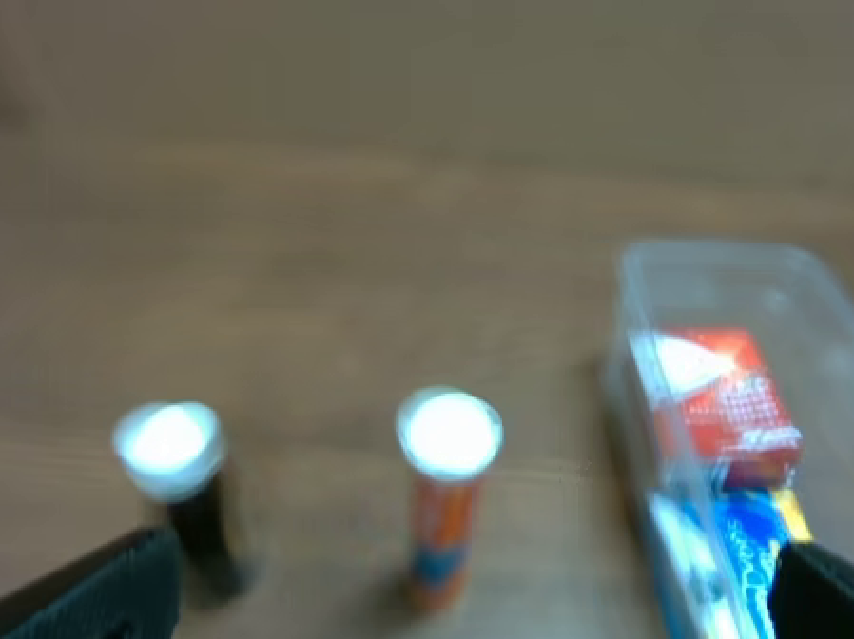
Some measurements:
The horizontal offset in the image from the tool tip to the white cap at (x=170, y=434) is 12.3 centimeters left.
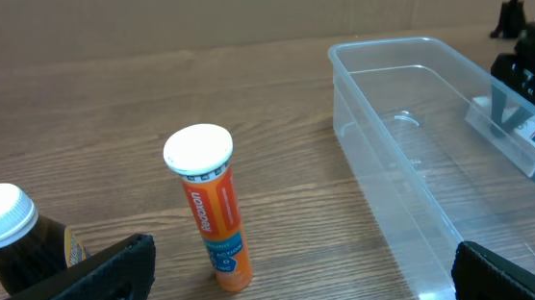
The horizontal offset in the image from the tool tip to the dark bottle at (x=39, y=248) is 14.5 centimeters left.
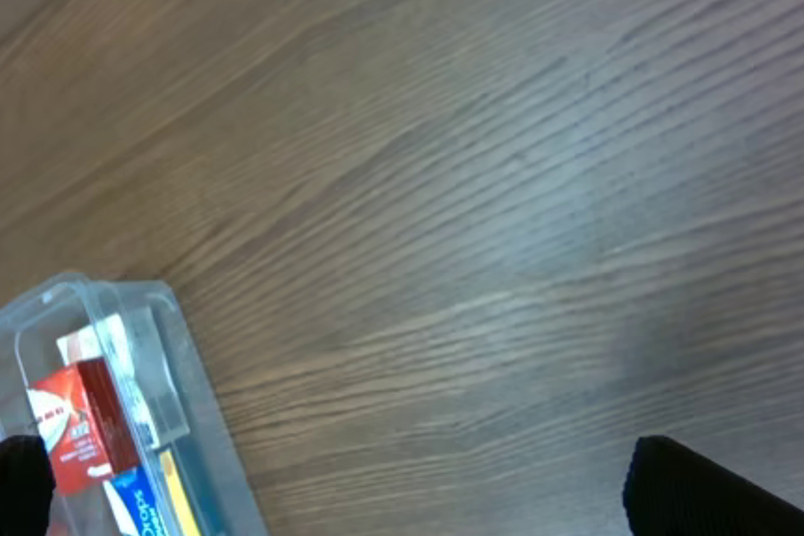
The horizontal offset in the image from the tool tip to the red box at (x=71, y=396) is 19.3 centimeters left.
